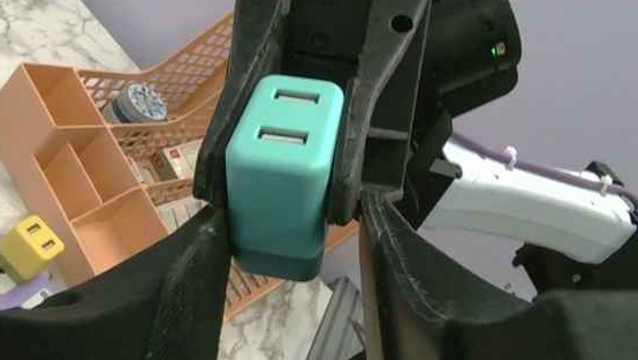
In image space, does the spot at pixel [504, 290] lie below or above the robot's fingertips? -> below
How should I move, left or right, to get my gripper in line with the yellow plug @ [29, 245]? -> left
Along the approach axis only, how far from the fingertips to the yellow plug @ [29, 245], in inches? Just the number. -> 4.4
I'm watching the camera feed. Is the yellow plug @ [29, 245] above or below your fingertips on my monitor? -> below
